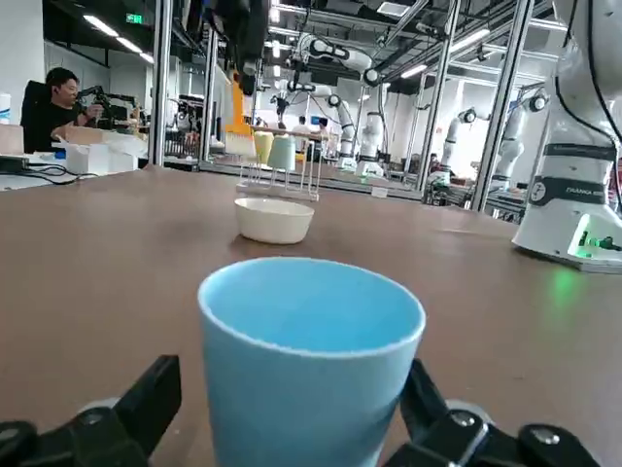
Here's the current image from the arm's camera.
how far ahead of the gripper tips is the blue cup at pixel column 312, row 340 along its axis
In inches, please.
0.3 inches
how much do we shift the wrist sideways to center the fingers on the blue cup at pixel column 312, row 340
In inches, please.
right: 0.3 inches
